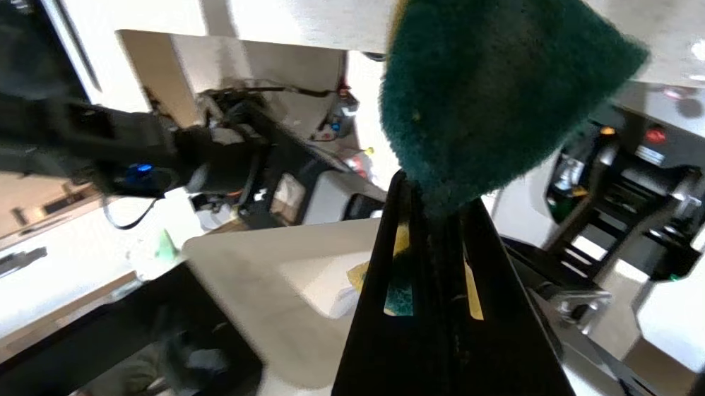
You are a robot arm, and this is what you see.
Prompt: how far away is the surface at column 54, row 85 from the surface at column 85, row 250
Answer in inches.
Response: about 81.9 inches

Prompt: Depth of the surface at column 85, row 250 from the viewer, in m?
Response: about 2.973 meters

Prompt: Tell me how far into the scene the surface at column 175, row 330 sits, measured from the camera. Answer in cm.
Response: about 25.5 centimeters

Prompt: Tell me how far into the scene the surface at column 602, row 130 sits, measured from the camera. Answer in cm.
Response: about 88.4 centimeters

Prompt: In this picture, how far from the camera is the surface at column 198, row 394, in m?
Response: about 0.223 meters

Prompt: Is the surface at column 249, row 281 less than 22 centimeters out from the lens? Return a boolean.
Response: false

